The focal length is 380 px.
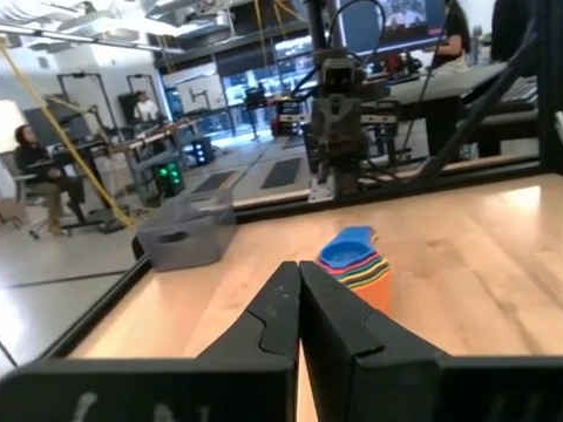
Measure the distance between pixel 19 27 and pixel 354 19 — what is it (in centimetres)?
512.5

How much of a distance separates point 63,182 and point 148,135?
3.843 feet

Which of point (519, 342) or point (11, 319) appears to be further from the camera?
point (11, 319)

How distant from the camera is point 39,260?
367.2 cm

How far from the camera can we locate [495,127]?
899 millimetres

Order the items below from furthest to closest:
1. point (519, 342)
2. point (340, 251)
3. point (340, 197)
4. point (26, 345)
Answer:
1. point (26, 345)
2. point (340, 197)
3. point (340, 251)
4. point (519, 342)

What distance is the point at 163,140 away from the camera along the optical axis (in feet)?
16.589

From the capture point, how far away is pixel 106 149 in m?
4.445

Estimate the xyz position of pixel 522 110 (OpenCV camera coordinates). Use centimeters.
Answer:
(54.6, -22.8, 87.5)

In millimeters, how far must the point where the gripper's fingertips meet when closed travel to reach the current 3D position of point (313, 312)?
28

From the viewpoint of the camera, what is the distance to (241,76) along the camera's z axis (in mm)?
5043

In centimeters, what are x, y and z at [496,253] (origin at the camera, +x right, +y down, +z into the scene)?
(26.4, 5.3, 47.3)

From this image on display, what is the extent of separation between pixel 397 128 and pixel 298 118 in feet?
0.488

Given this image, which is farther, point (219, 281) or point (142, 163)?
point (142, 163)

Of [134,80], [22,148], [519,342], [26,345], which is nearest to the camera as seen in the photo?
[519,342]

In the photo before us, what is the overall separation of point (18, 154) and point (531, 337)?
16.207ft

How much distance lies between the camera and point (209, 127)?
5249 mm

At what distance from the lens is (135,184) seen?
183.44 inches

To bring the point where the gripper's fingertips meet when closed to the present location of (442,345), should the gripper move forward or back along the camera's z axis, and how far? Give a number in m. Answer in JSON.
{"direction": "forward", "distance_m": 0.234}

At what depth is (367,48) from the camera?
1152 mm

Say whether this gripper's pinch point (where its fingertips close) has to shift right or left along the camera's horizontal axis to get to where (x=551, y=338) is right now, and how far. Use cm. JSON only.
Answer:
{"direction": "right", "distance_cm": 22.2}

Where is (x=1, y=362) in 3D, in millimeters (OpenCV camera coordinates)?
(-1593, 865, 2079)

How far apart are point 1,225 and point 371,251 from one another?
621.2 centimetres

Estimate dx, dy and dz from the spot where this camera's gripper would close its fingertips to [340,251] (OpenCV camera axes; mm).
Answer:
(58, 24, 308)

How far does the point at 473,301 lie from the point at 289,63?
4.920 metres

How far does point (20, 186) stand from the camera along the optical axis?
13.655ft

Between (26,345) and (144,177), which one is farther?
(144,177)
